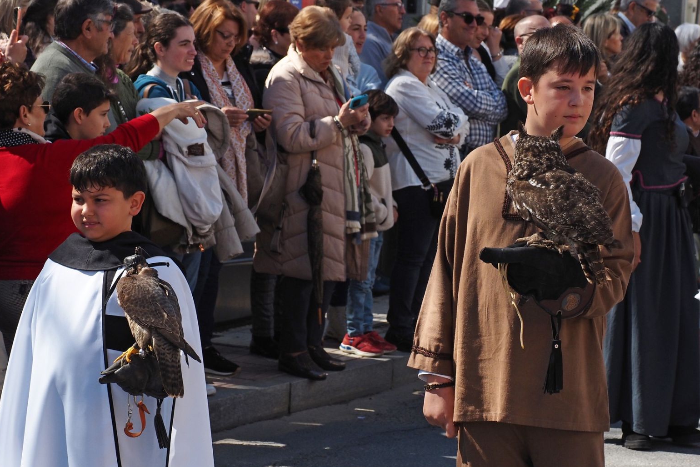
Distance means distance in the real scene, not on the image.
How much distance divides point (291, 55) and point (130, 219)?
22.1 ft

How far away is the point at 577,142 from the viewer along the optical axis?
21.4 feet

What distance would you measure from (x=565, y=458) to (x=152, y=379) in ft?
3.91

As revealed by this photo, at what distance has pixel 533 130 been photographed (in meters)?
6.58

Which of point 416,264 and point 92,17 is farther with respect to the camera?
point 416,264

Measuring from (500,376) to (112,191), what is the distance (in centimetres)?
159

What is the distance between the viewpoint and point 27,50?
1241 centimetres

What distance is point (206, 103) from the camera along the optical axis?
39.2 ft

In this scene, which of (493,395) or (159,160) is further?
(159,160)

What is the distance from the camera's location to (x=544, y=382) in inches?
242

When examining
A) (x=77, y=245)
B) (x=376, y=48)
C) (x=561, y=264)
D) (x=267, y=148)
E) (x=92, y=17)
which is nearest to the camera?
(x=561, y=264)

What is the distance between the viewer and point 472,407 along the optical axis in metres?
6.38

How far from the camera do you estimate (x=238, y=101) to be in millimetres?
13779

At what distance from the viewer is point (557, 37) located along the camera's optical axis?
6528 mm

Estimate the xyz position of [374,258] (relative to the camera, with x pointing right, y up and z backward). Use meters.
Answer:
(0.18, -0.19, -16.14)

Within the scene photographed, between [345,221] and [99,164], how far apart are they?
6.54m

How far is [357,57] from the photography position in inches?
701

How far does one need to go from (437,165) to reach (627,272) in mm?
9308

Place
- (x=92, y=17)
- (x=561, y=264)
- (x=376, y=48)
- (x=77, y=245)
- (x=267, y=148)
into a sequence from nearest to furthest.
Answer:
(x=561, y=264) → (x=77, y=245) → (x=92, y=17) → (x=267, y=148) → (x=376, y=48)

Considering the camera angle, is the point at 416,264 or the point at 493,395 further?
the point at 416,264

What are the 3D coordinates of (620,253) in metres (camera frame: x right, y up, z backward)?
(0.76, -0.06, -6.22)

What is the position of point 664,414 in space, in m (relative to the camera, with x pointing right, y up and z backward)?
(1.74, -1.00, -12.21)

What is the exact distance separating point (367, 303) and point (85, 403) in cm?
878
